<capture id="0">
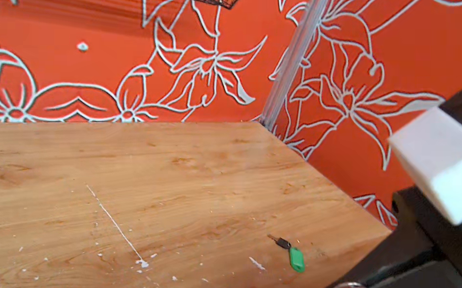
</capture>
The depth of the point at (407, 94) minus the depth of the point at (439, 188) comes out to 0.696 meters.
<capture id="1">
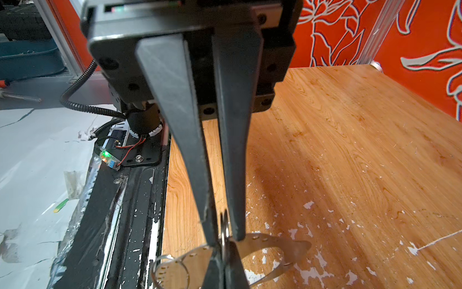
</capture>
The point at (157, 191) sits 0.309 meters from the camera.
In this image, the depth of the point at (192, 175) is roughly 0.071 meters.
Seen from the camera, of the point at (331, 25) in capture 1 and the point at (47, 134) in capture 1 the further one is the point at (331, 25) in capture 1.
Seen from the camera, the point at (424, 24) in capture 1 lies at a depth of 0.576 meters.
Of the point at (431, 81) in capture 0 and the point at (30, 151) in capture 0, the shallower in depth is the point at (30, 151) in capture 0.
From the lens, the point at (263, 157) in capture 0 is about 0.817 meters away.
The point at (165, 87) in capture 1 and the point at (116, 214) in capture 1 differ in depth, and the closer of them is the point at (165, 87) in capture 1.
